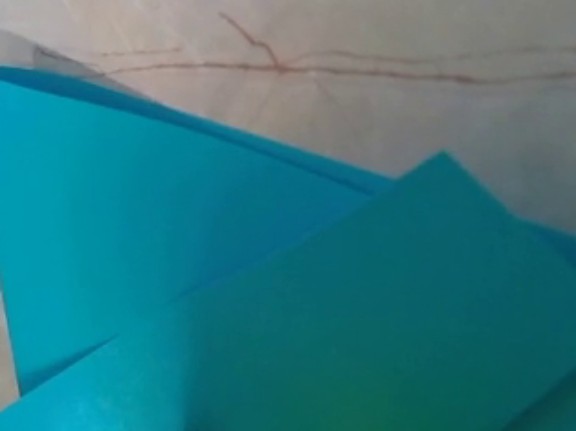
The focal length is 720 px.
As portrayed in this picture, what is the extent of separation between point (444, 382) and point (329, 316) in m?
0.012

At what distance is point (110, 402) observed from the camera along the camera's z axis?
0.099 meters

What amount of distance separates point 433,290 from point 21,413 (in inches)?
3.32

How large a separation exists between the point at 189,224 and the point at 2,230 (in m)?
0.039

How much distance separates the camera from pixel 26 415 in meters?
0.118

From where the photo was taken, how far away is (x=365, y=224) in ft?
0.213

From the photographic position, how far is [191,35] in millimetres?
70

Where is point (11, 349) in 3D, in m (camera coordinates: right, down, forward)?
(-0.045, 0.022, 0.114)

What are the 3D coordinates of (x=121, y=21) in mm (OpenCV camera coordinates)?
(-18, -21, 75)

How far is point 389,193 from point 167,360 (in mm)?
40

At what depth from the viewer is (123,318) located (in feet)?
0.301

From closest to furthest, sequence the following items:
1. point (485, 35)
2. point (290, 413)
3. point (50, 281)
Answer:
point (485, 35) → point (290, 413) → point (50, 281)

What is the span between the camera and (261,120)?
0.224ft

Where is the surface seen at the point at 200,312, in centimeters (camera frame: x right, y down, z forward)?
(-1.0, 1.1, 8.1)

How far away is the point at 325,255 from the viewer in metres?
0.069

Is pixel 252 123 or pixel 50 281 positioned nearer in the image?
pixel 252 123

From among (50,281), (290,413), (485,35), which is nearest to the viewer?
(485,35)

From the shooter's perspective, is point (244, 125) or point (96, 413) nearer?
point (244, 125)

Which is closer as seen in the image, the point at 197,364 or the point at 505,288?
the point at 505,288

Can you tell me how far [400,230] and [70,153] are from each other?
4.3 centimetres

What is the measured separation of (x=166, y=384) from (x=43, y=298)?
0.084 ft

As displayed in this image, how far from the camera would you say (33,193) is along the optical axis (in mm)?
94

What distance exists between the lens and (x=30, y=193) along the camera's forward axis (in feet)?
0.309
